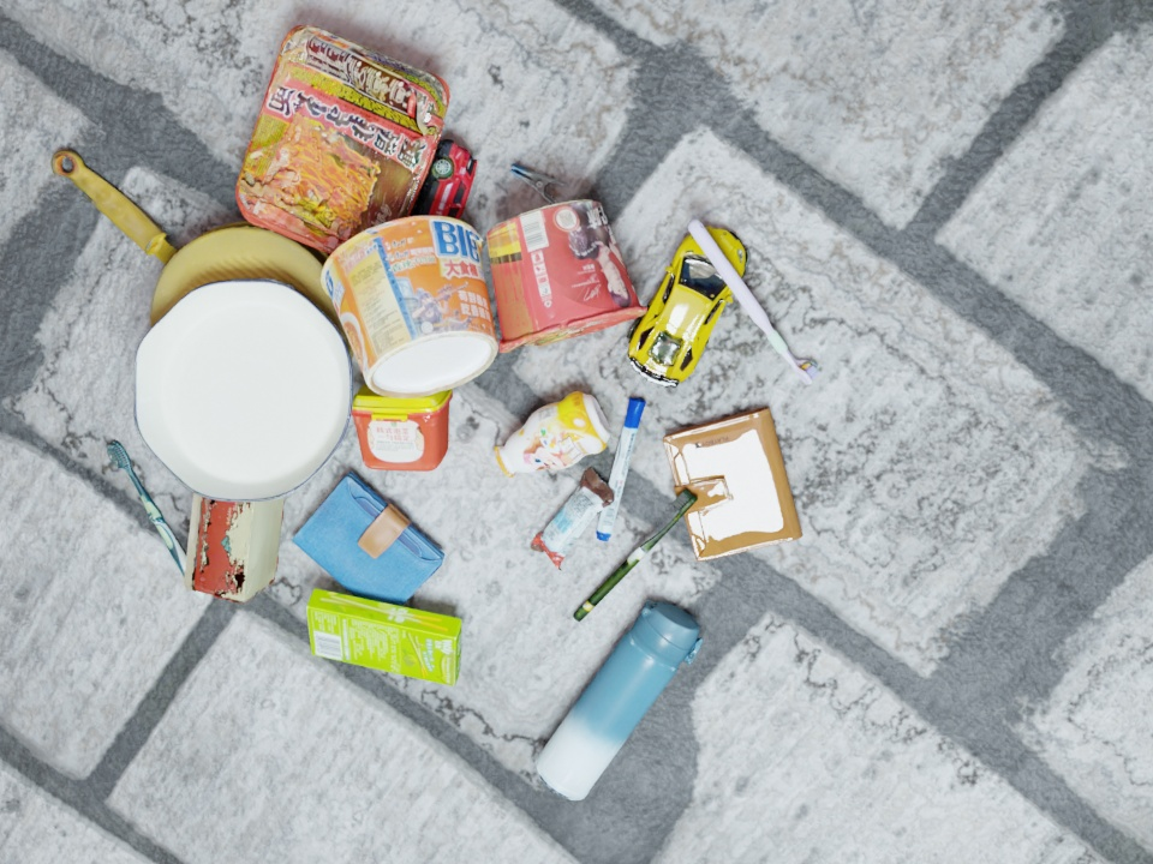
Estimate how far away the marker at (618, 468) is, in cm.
107.5
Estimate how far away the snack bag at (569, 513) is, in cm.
108.5
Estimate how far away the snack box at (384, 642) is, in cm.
112.1
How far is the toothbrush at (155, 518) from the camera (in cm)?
115.5
